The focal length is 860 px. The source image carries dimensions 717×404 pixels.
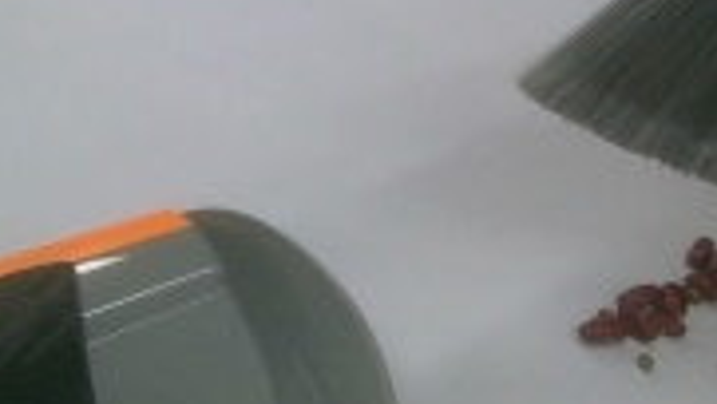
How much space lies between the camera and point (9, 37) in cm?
34.1

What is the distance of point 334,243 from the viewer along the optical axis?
269 mm

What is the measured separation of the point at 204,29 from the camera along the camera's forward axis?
0.37 m

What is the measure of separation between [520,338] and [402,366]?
0.129ft

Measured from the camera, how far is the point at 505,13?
1.443 feet

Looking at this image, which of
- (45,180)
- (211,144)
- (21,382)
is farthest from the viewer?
(211,144)

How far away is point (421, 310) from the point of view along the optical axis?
0.25 metres

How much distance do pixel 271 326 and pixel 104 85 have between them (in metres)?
0.15

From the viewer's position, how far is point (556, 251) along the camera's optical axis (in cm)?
28.4

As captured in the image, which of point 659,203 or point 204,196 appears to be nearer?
point 204,196

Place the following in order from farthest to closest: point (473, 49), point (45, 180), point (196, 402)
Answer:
1. point (473, 49)
2. point (45, 180)
3. point (196, 402)

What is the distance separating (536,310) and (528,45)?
0.19 metres

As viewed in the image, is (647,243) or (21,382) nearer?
(21,382)

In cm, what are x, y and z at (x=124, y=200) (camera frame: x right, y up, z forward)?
(-7.2, 0.0, 27.1)

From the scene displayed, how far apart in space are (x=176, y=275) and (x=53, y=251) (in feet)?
0.11

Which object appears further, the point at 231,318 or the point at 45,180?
the point at 45,180

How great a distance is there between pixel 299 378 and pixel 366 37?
219mm

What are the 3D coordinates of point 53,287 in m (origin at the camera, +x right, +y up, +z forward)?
(-0.032, -0.009, 0.092)

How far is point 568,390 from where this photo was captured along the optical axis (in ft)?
0.76

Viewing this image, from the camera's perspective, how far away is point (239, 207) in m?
0.28

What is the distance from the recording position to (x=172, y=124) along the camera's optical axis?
1.017 ft

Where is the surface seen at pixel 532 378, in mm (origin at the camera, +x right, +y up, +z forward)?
(48, -49, 233)

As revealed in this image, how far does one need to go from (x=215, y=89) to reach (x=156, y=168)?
5.8cm
